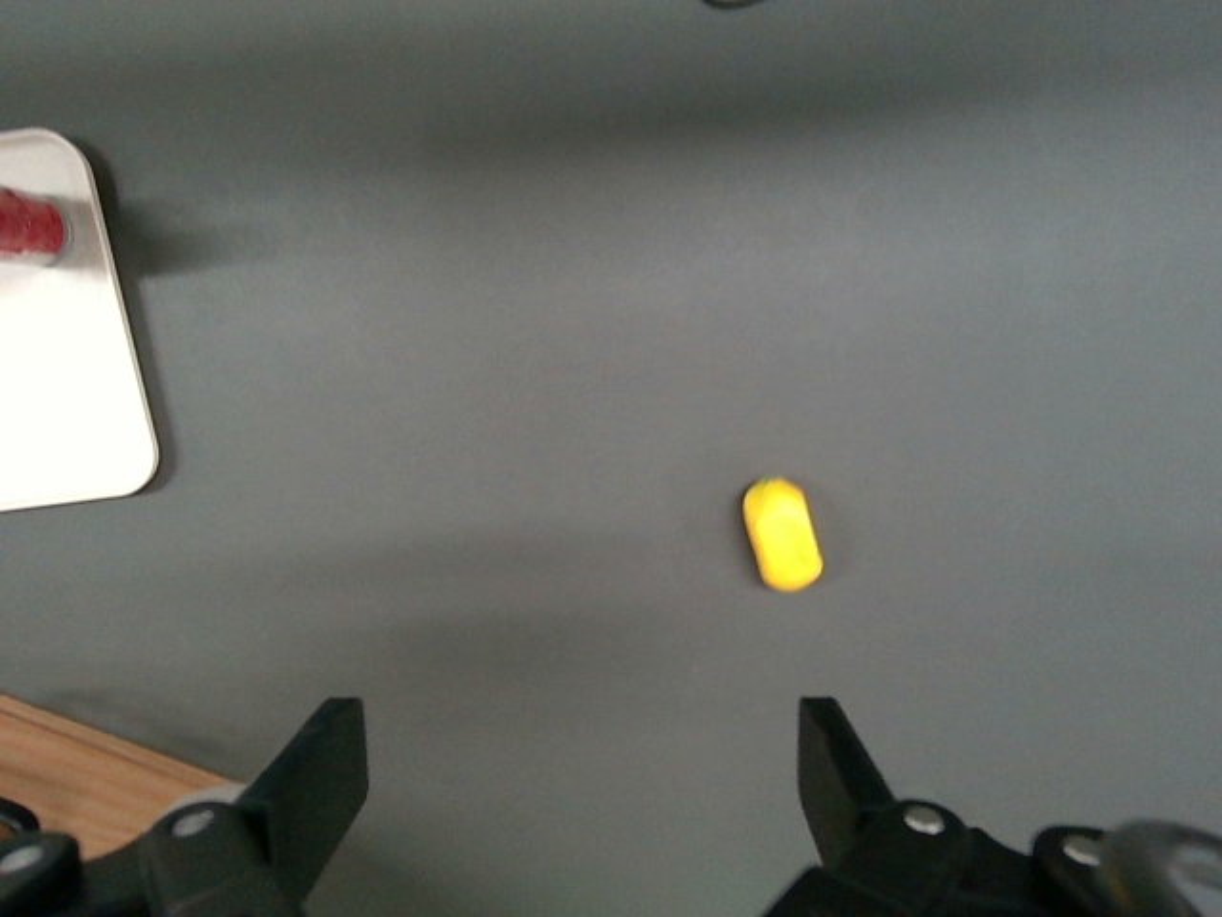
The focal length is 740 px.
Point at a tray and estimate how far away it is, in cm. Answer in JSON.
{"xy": [77, 409], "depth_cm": 55.8}
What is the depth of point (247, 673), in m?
0.588
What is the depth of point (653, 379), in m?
0.534
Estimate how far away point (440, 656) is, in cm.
57.7
